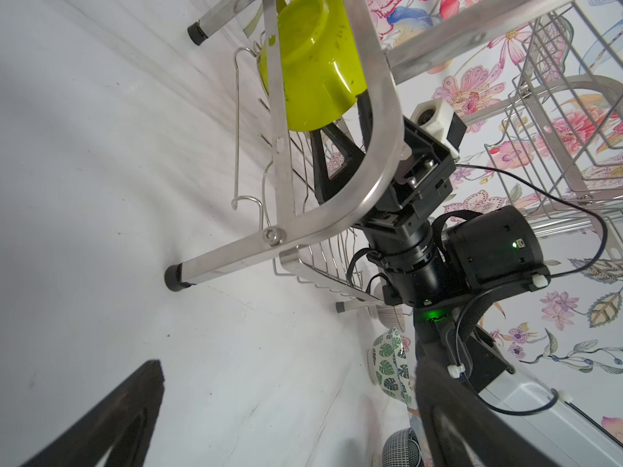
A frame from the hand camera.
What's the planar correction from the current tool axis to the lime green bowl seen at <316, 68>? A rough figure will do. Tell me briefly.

Move 23 millimeters to the right and 99 millimeters up.

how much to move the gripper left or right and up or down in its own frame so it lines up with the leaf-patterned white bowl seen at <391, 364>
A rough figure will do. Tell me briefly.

It's 176 millimeters to the right and 306 millimeters down.

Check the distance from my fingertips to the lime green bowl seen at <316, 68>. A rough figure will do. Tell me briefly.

Distance is 198 millimeters.

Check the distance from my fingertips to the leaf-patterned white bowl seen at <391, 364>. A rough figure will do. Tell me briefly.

Distance is 425 millimeters.

